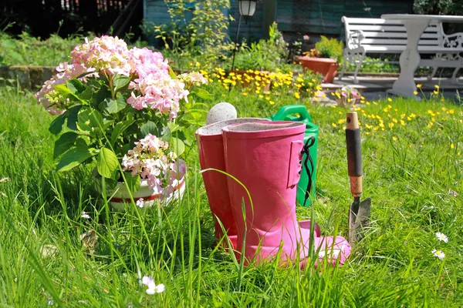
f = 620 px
Q1. How distant is the white decorative planter at (143, 194) from the pair of pink wellington boots at (265, 189)? Tell me briefly.
A1. About 1.2 feet apart.

Q2. Would a ruler show the green watering can at (309, 133) as wider than 0.7 feet?
A2. no

Q3. Estimate the pair of pink wellington boots at (265, 189)'s real width, not how big it looks in the image. Tell me briefly.
A3. I'd estimate 0.7 feet.

Q4. Quick question, how long is the pair of pink wellington boots at (265, 189)? Tell me briefly.
A4. I'd guess 1.1 feet.

Q5. How long do you think the white decorative planter at (143, 194) is? Tell me briefly.
A5. It's about 0.6 feet long.

Q6. Give me the range from the camera to the white decorative planter at (143, 194). Tell me briefly.
A6. Approximately 5.0 feet.

